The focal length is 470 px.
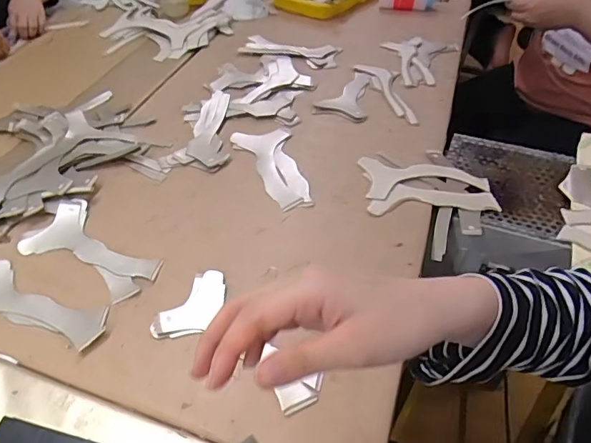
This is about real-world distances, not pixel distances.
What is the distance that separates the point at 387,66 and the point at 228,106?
338mm

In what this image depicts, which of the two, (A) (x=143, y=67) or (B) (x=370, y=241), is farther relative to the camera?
(A) (x=143, y=67)

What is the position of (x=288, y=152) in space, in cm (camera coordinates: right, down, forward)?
(-1.2, -10.5, 71.2)

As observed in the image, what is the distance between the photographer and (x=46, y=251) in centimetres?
57.2

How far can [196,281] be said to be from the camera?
540 millimetres

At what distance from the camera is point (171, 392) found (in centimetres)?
45.3

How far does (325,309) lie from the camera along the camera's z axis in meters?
0.253

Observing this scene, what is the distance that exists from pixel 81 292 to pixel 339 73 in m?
0.612

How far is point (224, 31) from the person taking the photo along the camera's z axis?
1.022 m

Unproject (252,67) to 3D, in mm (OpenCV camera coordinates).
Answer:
(-83, -295, 895)

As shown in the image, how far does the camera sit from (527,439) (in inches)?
36.38

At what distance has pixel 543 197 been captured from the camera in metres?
0.677

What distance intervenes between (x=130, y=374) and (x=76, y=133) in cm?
43.6

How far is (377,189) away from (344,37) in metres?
0.484

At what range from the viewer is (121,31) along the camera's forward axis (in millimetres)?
1056

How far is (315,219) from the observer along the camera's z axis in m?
0.612

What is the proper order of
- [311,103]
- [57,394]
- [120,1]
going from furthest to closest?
1. [120,1]
2. [311,103]
3. [57,394]

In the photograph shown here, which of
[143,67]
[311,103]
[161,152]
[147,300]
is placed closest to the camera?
[147,300]

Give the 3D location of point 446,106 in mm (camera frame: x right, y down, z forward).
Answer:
(251, -192, 799)

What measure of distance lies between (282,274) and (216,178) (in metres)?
0.201

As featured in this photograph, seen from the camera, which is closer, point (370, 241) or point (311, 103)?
point (370, 241)

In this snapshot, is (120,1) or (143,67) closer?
(143,67)

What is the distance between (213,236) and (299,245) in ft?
0.371
